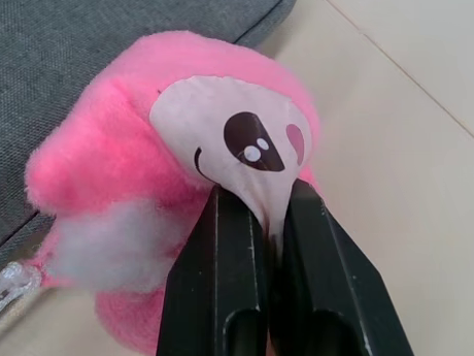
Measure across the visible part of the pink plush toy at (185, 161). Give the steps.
Physical size ≈ 7.5 cm
Edge pixels: (83, 286), (269, 59)
Size in the image = √((269 − 83)² + (286 − 59)²) = 293 px
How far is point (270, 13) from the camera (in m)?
0.152
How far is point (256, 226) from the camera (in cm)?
6.7
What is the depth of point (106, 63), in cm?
11.7
